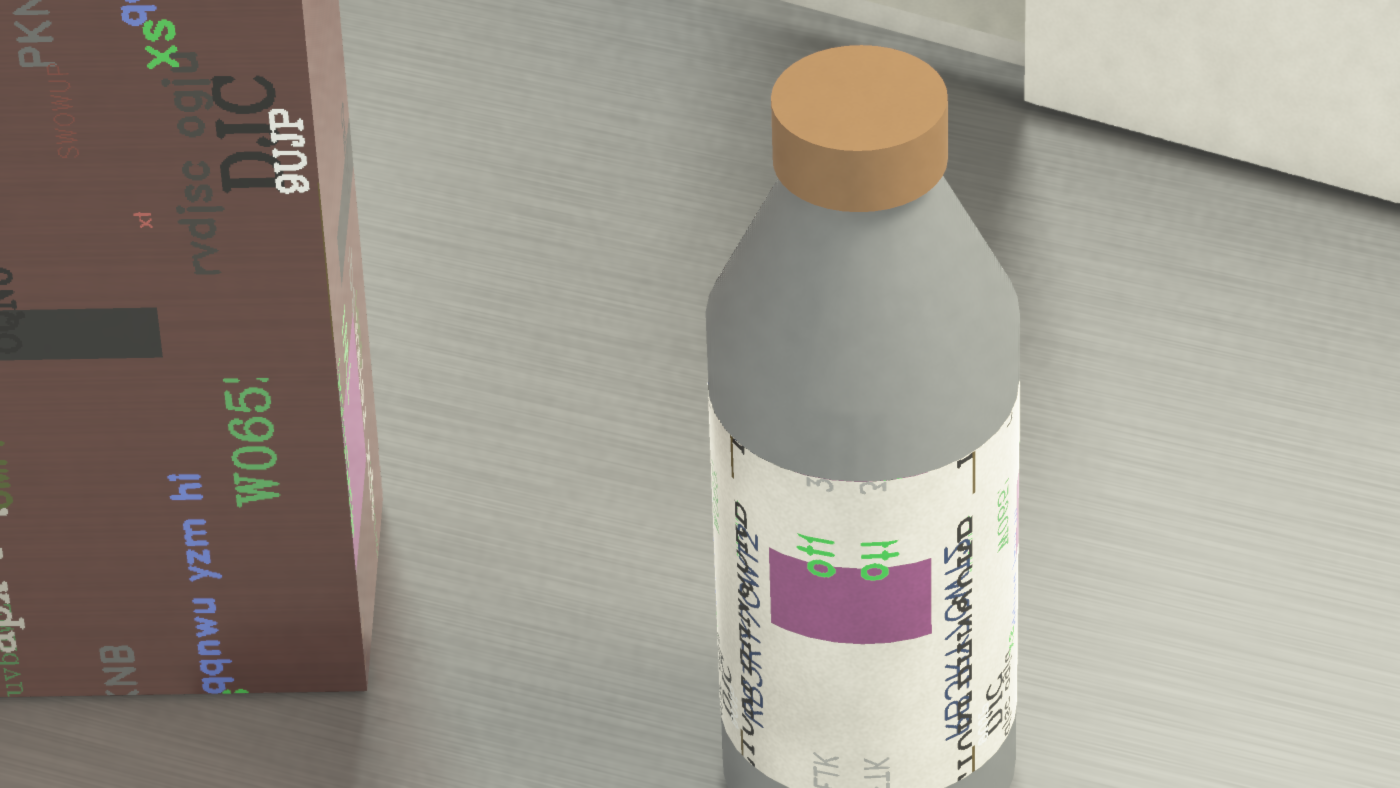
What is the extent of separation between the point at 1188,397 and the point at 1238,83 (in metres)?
0.080

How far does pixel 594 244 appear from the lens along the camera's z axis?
1.149 meters

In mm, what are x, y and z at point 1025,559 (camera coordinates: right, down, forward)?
(64, 32, 1068)

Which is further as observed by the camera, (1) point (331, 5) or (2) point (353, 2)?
(2) point (353, 2)

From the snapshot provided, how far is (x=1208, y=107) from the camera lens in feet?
3.791

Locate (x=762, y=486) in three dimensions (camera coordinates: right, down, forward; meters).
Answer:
(0.011, 0.016, 0.956)

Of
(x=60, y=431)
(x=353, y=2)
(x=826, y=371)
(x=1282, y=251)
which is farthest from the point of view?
(x=353, y=2)

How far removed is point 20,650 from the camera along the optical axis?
1.038 metres

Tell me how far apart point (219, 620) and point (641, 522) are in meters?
0.094

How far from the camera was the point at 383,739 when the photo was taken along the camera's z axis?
103.5cm

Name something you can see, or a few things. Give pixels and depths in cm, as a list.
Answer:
- bottle [864,451]: 94.2 cm

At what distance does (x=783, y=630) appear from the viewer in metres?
0.975

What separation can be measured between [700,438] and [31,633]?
0.481ft

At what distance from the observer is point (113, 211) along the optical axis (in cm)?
97.0

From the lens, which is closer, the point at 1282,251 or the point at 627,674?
the point at 627,674

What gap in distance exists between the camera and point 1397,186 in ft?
3.755

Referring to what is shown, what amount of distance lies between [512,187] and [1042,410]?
13.4 cm

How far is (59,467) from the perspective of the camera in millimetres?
1009
